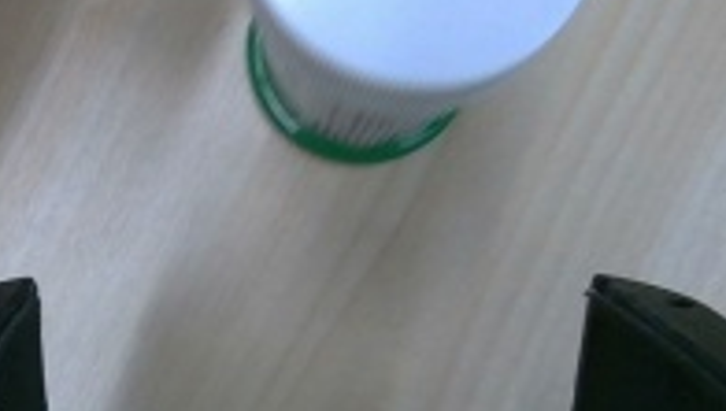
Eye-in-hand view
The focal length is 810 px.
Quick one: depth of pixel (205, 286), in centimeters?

14.0

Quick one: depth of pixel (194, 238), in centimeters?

14.0

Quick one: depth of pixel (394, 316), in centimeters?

14.5

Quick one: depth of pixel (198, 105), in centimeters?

14.3

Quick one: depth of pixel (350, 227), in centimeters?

14.5

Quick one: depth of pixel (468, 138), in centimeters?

15.0

